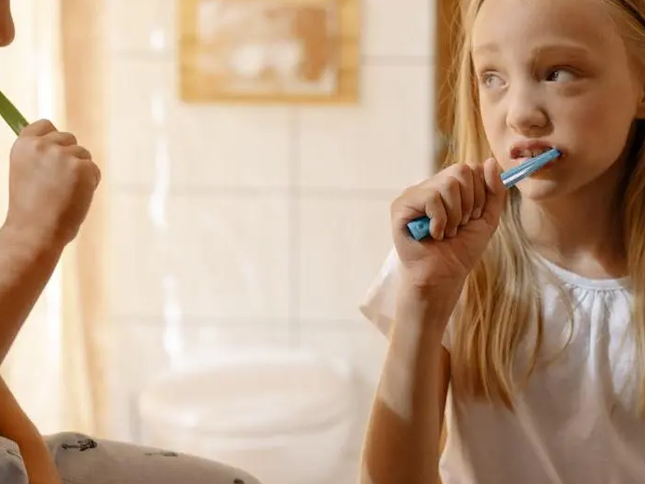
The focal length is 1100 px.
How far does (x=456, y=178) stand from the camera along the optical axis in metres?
0.83

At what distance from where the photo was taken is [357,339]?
213 centimetres

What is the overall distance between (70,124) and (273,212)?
432 millimetres

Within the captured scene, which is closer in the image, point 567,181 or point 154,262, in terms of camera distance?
point 567,181

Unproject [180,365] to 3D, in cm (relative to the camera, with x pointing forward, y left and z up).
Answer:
(215, 28, -24)

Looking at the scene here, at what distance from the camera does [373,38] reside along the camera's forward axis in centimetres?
206

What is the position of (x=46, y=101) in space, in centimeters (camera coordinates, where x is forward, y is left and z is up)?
(201, 51, 26)

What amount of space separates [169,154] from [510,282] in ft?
4.07

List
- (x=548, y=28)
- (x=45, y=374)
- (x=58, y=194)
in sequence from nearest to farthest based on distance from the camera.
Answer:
1. (x=58, y=194)
2. (x=548, y=28)
3. (x=45, y=374)

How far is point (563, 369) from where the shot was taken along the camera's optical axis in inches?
38.8

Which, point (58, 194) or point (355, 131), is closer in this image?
point (58, 194)

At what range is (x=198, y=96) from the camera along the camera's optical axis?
2094 millimetres

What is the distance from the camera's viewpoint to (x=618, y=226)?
3.33ft

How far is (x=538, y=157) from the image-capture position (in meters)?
0.88

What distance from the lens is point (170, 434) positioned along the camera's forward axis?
5.92 feet

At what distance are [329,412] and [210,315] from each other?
421mm

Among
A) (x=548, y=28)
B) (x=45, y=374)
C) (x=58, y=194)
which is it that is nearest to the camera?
(x=58, y=194)

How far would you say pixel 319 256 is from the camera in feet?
6.99

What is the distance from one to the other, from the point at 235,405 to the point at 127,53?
0.71 m

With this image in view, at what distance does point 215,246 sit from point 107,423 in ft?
1.41

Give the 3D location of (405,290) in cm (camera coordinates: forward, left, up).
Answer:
(87, -7, -4)

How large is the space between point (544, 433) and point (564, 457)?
3 cm
